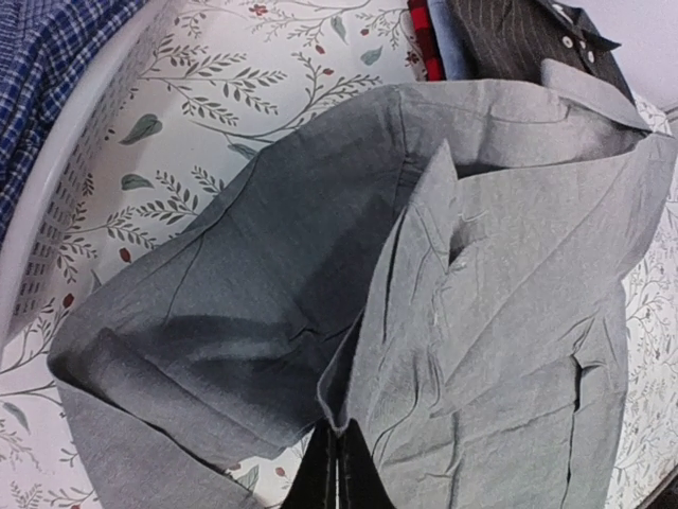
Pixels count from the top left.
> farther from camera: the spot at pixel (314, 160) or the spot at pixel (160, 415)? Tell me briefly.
Probably the spot at pixel (314, 160).
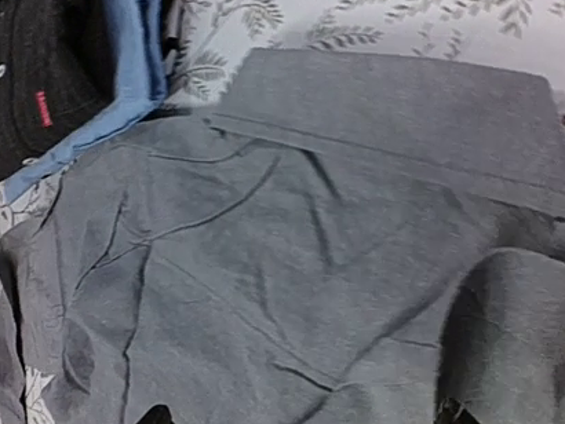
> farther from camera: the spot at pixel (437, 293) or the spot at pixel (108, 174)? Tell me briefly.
Probably the spot at pixel (108, 174).
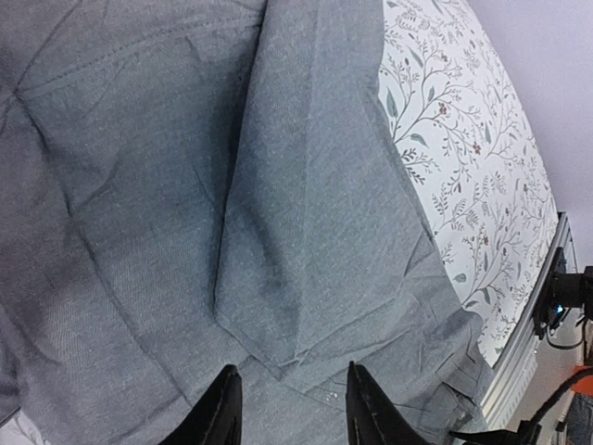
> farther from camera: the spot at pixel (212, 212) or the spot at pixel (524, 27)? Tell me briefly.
Probably the spot at pixel (524, 27).
